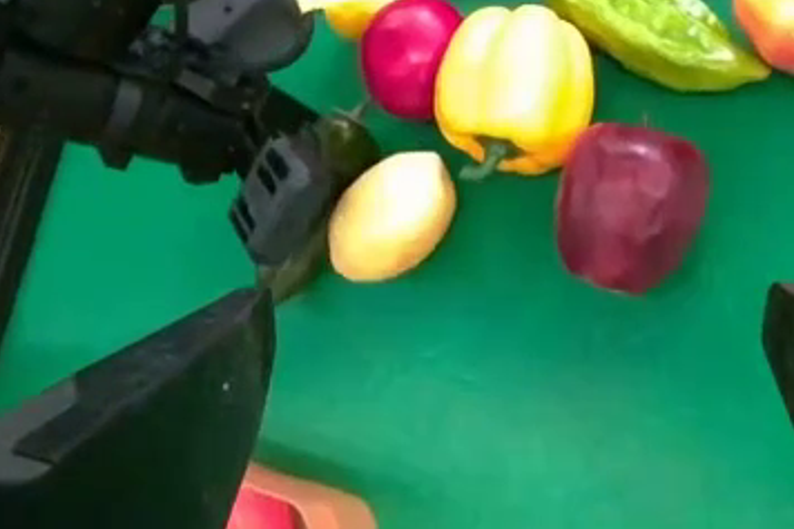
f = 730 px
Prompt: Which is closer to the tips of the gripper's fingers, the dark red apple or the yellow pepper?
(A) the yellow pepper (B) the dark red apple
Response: B

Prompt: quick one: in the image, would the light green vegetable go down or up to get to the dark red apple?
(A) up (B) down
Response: B

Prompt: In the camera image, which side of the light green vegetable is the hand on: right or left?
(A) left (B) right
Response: A

